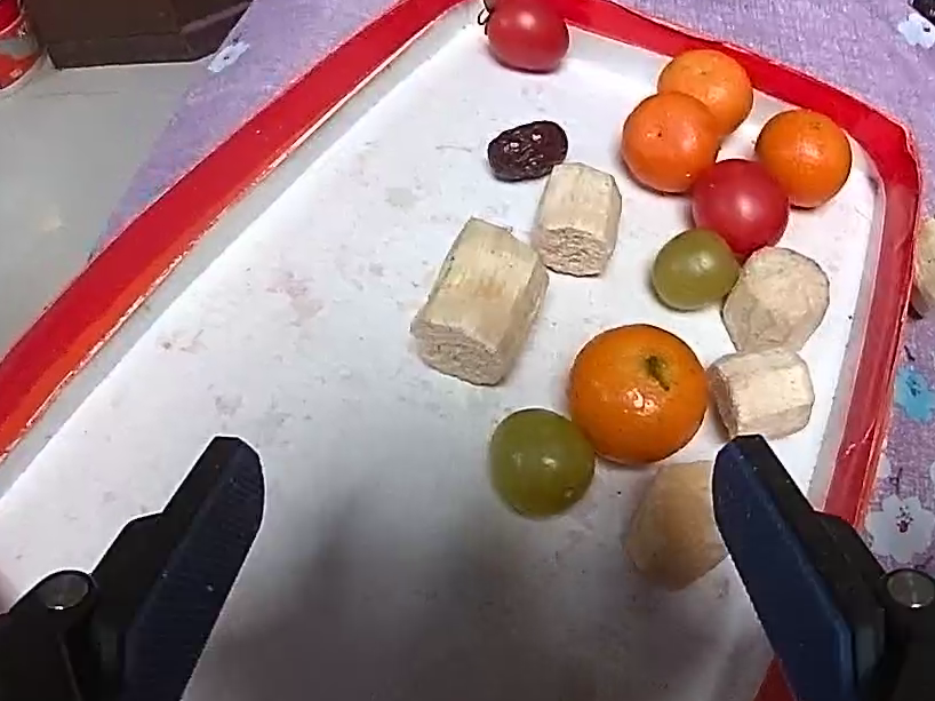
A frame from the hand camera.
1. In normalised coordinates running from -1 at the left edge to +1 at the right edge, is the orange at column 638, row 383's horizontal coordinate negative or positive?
positive
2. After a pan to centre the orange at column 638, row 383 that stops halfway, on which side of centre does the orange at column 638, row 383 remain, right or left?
right
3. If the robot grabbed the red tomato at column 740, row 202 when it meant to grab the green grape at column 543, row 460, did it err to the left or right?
right
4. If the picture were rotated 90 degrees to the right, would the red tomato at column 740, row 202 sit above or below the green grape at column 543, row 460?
below
